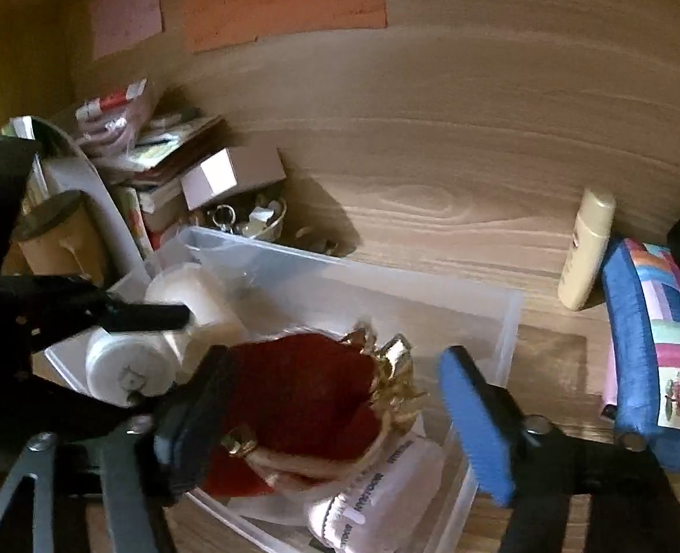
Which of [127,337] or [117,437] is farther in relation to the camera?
[127,337]

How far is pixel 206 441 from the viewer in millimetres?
86

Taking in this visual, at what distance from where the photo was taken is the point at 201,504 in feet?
0.360

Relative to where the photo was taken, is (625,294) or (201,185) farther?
(201,185)

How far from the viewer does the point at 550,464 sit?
0.064 m

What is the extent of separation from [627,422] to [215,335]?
24.5 cm

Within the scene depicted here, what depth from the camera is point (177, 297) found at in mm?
224

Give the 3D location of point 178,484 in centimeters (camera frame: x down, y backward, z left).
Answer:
(4.8, -6.7, 3.7)

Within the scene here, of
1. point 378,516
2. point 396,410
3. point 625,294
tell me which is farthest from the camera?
point 625,294

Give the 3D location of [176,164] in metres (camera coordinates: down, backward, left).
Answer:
(-0.101, -0.294, 0.149)

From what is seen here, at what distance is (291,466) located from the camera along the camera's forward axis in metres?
0.107

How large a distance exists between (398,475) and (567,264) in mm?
229

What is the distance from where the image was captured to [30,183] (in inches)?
11.15

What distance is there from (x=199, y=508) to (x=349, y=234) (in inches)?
10.66

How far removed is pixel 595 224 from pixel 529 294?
92 millimetres

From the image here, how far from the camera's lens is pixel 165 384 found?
8.53 inches

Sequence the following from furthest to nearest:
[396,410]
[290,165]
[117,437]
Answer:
[290,165] > [396,410] > [117,437]

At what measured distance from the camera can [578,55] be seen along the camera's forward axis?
177 millimetres

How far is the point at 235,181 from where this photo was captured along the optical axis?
27.5 cm

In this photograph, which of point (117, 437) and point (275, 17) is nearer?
point (117, 437)

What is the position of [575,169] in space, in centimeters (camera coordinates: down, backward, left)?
(-8.1, -22.9, -18.4)

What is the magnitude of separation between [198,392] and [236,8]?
0.313m

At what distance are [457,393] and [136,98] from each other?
14.06 inches
